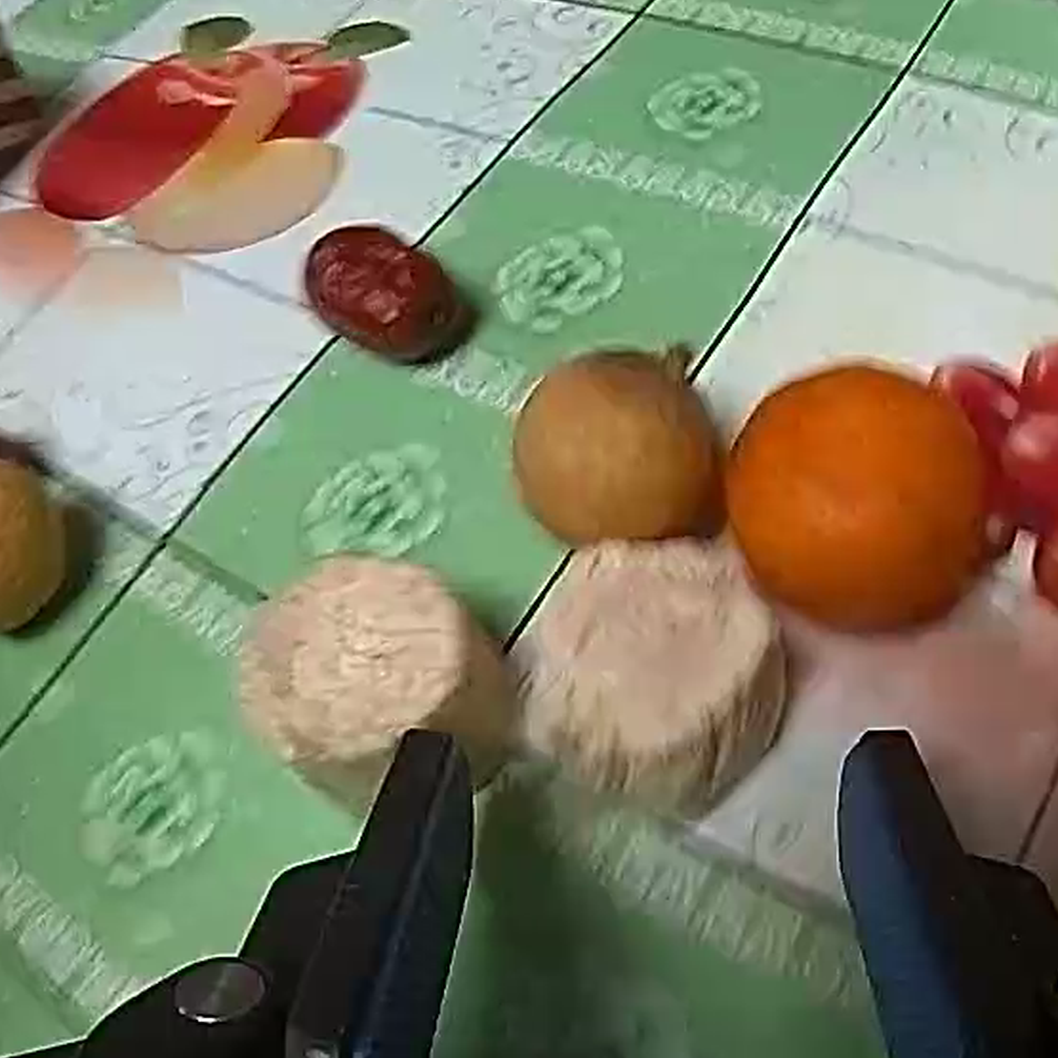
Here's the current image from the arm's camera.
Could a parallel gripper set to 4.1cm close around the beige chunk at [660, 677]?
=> Yes.
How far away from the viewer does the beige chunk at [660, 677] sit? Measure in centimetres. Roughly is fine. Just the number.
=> 12
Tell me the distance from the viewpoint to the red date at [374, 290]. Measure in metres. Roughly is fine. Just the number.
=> 0.17
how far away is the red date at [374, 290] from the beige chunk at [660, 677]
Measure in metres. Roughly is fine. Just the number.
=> 0.08
